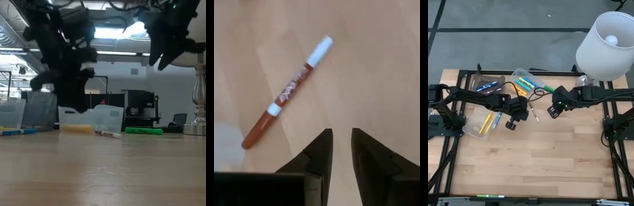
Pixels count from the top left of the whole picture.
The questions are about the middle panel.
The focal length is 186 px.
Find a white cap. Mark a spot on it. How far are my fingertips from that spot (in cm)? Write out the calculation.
Where the fingertips would meet: at (338, 137), depth ≈ 11.0 cm
White cap: at (320, 51), depth ≈ 17.4 cm
Ahead = object depth - fingertip depth = 17.4 - 11.0 = 6.4 cm
Right of the fingertips ≈ -1.1 cm
Down from the fingertips ≈ -6.9 cm
Total distance = √(ahead² + right² + down²) = √(6.4² + (-1.1)² + (-6.9)²) = 9.5 cm
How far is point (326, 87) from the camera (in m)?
0.173
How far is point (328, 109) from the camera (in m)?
0.171
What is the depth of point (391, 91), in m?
0.156
